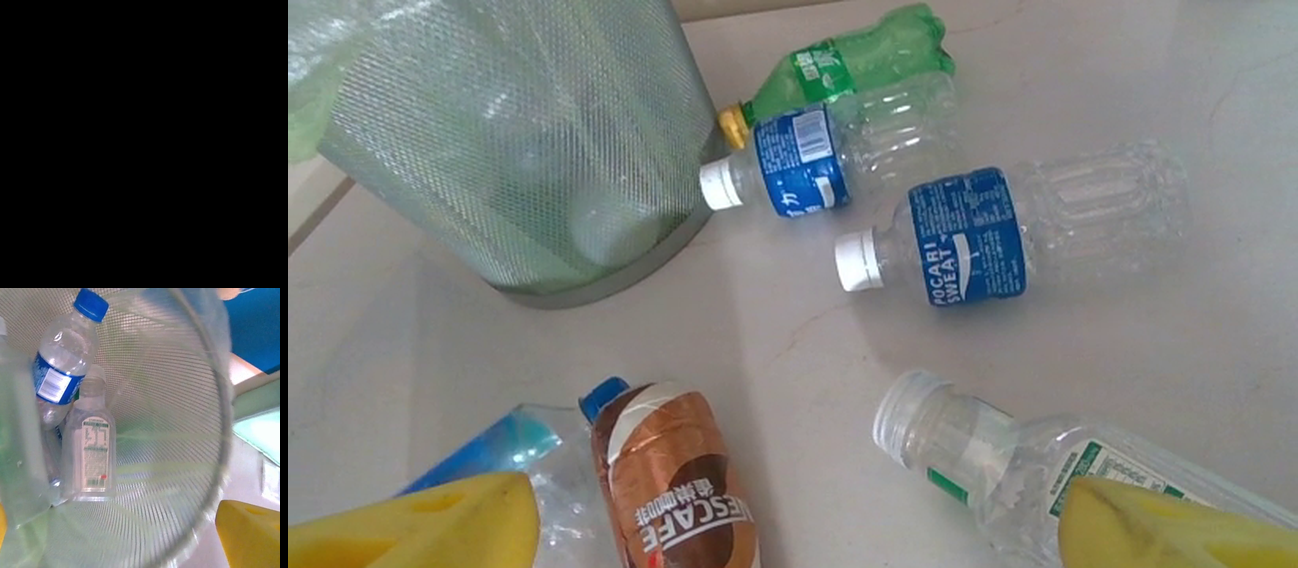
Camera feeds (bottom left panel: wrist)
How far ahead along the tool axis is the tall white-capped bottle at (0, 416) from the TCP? ~4.7 inches
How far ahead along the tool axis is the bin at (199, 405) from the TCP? ~4.6 inches
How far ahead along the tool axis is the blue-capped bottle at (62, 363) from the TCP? ~5.8 inches
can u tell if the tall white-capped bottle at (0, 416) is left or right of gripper Left
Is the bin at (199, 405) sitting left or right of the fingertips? Right
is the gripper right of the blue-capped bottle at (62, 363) Yes
